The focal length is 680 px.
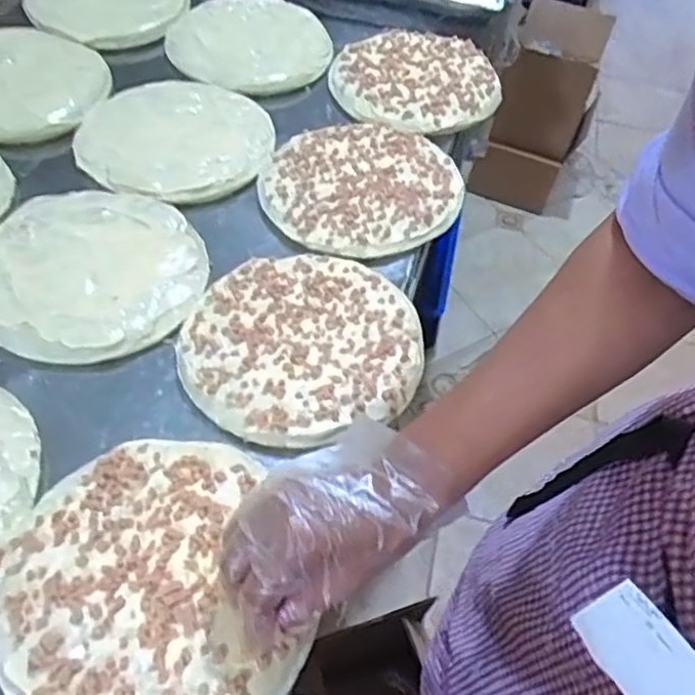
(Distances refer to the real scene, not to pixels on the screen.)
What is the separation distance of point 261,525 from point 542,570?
8.76 inches

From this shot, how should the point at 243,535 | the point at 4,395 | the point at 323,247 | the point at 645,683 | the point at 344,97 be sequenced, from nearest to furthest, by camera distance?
the point at 645,683 < the point at 243,535 < the point at 4,395 < the point at 323,247 < the point at 344,97

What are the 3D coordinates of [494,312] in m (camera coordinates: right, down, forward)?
(0.348, -0.084, 1.617)

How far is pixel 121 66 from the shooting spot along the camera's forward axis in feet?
2.75

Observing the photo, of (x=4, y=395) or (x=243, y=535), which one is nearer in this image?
(x=243, y=535)

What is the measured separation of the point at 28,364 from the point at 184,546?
0.686 ft

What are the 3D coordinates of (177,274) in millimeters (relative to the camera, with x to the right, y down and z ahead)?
(-150, -65, 597)

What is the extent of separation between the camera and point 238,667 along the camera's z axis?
1.297ft

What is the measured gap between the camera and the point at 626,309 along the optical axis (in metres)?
0.39

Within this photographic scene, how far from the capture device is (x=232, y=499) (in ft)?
1.51

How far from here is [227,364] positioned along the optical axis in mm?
533

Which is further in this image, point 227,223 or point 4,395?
point 227,223

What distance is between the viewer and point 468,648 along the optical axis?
56.4 centimetres

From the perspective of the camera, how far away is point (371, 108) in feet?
2.57

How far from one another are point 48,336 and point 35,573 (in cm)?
19.4

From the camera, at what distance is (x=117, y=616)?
0.41 metres

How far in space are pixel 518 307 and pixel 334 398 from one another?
4.066 feet

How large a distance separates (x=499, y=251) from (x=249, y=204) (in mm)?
1166

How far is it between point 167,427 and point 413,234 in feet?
0.97

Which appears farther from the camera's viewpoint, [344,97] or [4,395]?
[344,97]

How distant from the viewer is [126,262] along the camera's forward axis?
59.2 centimetres

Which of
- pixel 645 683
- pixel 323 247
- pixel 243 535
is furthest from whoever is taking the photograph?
pixel 323 247

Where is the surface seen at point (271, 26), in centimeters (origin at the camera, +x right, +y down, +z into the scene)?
(-9.7, -40.8, 85.3)
